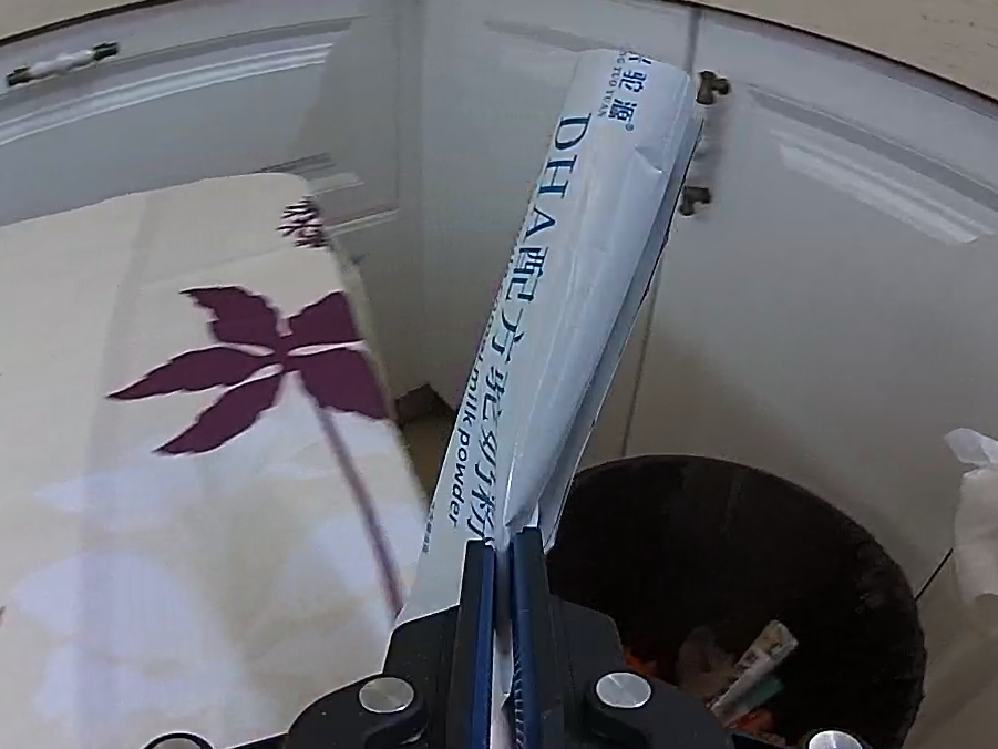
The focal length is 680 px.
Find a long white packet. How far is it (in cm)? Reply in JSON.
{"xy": [580, 268], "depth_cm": 11.9}
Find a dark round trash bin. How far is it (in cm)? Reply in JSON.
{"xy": [667, 544], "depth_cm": 49.4}
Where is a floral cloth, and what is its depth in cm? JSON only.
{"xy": [2, 509], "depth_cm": 18.5}
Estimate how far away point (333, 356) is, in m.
0.261
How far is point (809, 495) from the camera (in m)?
0.450
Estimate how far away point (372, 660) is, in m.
0.159
